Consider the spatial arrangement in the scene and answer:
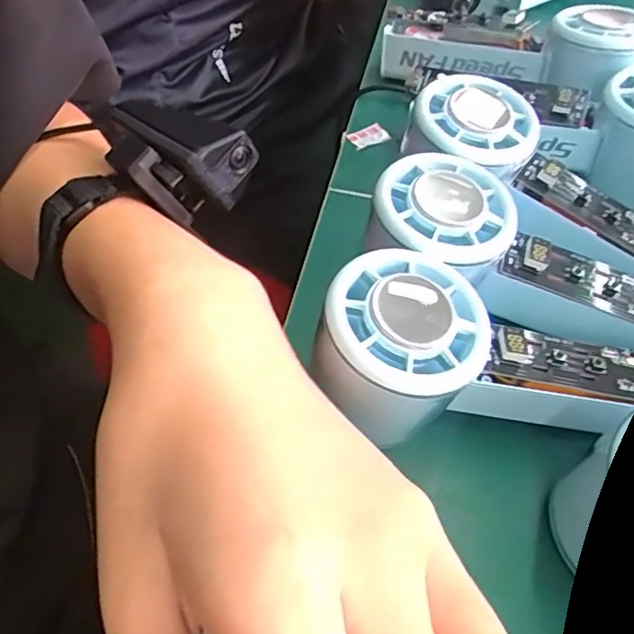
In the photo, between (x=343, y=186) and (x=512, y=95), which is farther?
(x=343, y=186)

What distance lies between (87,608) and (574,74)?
40.2 centimetres

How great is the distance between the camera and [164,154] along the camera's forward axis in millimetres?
239

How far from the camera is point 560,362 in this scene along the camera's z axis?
223 mm

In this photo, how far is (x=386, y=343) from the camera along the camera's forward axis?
0.20 metres

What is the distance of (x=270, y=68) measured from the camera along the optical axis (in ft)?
1.85

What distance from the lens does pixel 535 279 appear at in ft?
0.80

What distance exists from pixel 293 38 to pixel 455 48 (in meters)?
0.23

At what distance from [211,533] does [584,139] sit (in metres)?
0.28

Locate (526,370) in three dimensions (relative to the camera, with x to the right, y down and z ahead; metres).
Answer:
(0.076, 0.019, 0.218)

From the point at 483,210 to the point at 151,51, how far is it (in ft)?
1.24

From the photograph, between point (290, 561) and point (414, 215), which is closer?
point (290, 561)

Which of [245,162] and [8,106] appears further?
[8,106]

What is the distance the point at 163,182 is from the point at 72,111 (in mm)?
128

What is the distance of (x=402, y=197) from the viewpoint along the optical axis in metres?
0.24

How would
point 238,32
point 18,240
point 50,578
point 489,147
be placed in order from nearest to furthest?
point 489,147 < point 18,240 < point 50,578 < point 238,32

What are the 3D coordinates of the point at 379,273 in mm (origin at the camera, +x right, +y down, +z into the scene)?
(22, -16, 215)

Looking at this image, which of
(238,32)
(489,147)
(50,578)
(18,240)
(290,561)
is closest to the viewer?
(290,561)

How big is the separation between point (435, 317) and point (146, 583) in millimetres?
120

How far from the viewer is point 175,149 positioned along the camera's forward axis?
23.6 cm

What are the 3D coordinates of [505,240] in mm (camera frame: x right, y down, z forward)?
(75, -31, 237)

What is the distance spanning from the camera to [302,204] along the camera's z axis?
0.54 m

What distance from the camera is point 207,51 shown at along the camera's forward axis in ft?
1.76
